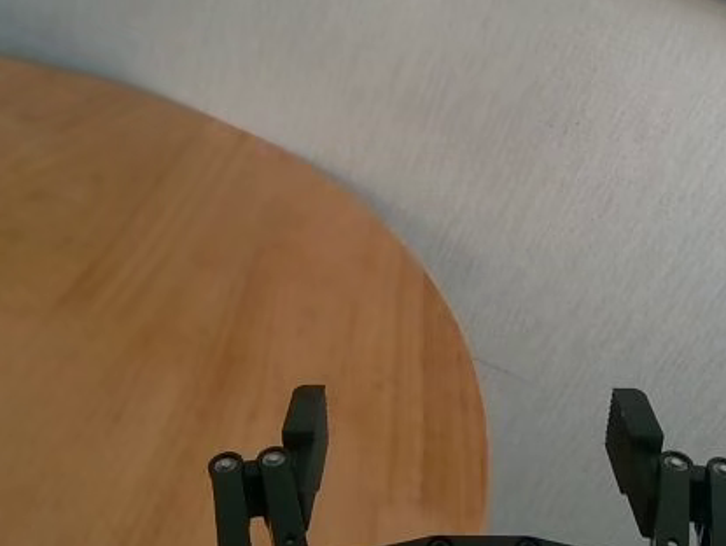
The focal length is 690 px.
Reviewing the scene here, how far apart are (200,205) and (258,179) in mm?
68

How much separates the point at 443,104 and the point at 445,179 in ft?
0.206

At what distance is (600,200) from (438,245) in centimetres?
14.2

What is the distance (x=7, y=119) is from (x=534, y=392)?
1.570ft

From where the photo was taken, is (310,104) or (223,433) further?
(310,104)

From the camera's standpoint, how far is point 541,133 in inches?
20.40

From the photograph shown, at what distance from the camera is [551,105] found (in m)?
0.506

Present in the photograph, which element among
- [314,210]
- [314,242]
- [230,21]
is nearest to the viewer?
[314,242]

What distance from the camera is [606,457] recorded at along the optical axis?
62.4 cm

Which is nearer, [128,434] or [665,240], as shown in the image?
[128,434]

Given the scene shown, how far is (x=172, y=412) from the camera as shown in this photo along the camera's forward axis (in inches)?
13.06

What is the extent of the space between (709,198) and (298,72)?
13.33 inches

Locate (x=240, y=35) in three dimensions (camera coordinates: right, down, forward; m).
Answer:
(-0.100, -0.195, 0.565)

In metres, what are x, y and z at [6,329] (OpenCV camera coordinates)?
(-0.169, 0.026, 0.345)

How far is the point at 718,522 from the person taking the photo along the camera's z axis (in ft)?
0.401

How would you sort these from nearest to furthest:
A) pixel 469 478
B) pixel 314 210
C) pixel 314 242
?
pixel 469 478 < pixel 314 242 < pixel 314 210

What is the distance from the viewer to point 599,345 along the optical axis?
0.583 metres

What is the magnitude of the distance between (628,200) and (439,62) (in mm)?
182

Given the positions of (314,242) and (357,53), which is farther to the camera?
(357,53)

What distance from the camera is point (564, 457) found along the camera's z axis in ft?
2.126

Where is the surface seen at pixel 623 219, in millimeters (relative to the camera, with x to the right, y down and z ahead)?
(205, -42, 527)

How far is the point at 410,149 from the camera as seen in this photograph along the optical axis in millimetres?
560

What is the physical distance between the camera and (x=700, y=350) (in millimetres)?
555
